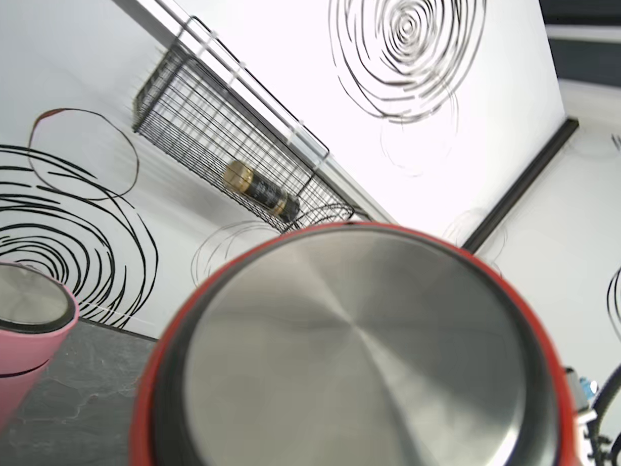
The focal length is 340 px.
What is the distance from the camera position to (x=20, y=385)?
226mm

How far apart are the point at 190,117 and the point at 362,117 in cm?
29.4

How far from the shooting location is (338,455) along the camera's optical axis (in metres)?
0.065

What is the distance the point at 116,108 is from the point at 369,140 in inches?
15.89

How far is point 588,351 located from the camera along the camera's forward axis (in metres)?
0.616

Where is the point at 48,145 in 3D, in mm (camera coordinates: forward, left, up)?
(488, 331, 104)

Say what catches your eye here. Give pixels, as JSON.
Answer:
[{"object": "cap", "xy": [344, 385]}]

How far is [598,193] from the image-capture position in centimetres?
73.0

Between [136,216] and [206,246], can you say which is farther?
[206,246]

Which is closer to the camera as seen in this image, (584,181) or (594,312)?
(594,312)

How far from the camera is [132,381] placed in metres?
0.523

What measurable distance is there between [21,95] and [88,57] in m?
0.085

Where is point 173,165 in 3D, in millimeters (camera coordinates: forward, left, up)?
(554, 204, 95)

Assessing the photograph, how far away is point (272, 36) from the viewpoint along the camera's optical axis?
0.519 metres

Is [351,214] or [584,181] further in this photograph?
[584,181]

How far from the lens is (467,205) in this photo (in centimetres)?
83.9

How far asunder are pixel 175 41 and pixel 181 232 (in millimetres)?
271

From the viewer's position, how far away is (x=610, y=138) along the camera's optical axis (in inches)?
30.04
